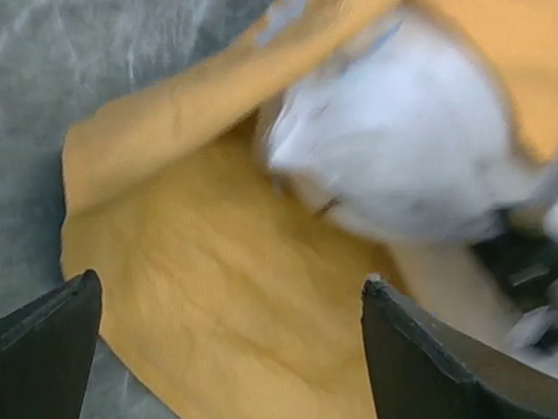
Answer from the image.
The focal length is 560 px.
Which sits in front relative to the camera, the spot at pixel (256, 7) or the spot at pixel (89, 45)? The spot at pixel (89, 45).
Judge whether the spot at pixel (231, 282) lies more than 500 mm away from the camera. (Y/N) N.
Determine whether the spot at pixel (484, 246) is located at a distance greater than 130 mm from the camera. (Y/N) Y.
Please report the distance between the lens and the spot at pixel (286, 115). Approx. 272 mm.
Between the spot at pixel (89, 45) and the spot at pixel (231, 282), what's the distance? Approx. 165 mm.
